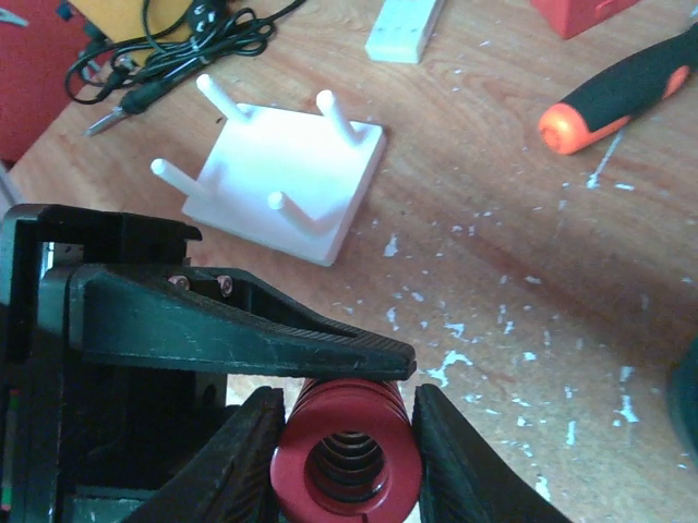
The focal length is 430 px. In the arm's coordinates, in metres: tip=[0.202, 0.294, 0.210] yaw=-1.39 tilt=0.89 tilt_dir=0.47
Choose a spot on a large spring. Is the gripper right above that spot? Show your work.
Large spring: pixel (328, 406)
Where the gripper would land: (349, 405)
Offset right in the picture ≈ 0.001 m
Offset up in the picture ≈ -0.001 m
Picture right, in the arm's axes = (cos(yaw), sin(yaw)) = (cos(-1.39), sin(-1.39)) = (0.180, -0.984)
Picture up, in the arm's axes = (-sin(yaw), cos(yaw)) = (0.984, 0.180)
Move = offset right × picture right + offset up × picture up = 0.001 × (0.180, -0.984) + (-0.001) × (0.984, 0.180) = (-0.001, -0.001) m
Goal = tip + move = (0.202, 0.294) + (-0.001, -0.001) = (0.201, 0.293) m
Distance to move = √((-0.001)² + (-0.001)²) = 0.001 m
Lined up (within 0.02 m)? 0.001 < 0.02, so yes
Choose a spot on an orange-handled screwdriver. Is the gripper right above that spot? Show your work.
Orange-handled screwdriver: pixel (622, 98)
Where the gripper would land: (349, 405)
Offset right in the picture ≈ 0.122 m
Offset up in the picture ≈ 0.181 m
Picture right, in the arm's axes = (cos(yaw), sin(yaw)) = (cos(-1.39), sin(-1.39)) = (0.180, -0.984)
Picture up, in the arm's axes = (-sin(yaw), cos(yaw)) = (0.984, 0.180)
Move = offset right × picture right + offset up × picture up = 0.122 × (0.180, -0.984) + 0.181 × (0.984, 0.180) = (0.200, -0.087) m
Goal = tip + move = (0.202, 0.294) + (0.200, -0.087) = (0.402, 0.207) m
Distance to move = √(0.200² + (-0.087)²) = 0.218 m
Lined up (within 0.02 m)? 0.218 ≥ 0.02, so no
